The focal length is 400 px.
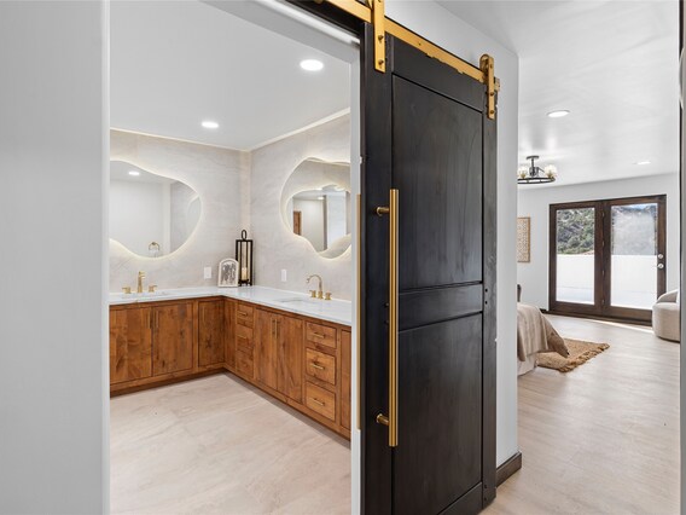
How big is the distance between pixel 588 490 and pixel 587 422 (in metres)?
1.04

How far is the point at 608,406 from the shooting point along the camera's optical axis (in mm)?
3482

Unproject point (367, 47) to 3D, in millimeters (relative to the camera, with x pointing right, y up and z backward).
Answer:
(91, 758, -1461)

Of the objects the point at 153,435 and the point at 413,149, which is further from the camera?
the point at 153,435

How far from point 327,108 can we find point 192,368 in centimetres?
290

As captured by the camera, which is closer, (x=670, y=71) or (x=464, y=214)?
(x=464, y=214)

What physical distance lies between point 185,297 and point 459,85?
3314 mm

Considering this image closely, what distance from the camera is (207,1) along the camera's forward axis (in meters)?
1.27

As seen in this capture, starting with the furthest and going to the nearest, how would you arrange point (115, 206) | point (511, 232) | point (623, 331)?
point (623, 331) > point (115, 206) > point (511, 232)

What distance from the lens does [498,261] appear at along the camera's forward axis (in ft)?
7.56

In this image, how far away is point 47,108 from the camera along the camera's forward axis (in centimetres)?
96

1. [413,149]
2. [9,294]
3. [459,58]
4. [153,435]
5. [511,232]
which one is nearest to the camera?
[9,294]

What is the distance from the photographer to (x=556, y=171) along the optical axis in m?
6.09

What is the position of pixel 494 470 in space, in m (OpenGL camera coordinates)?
(0.82, -1.15, -2.17)

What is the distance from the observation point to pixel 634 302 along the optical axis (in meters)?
7.24

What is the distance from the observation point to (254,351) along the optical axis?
3.89 meters

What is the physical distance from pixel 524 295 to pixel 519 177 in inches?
160

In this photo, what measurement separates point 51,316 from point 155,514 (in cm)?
168

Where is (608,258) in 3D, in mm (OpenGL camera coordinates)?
(4984, -12, -7487)

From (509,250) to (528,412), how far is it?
1.76m

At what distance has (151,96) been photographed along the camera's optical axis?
324 centimetres

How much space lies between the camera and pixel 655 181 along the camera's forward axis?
6.90 m

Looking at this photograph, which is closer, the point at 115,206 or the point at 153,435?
the point at 153,435
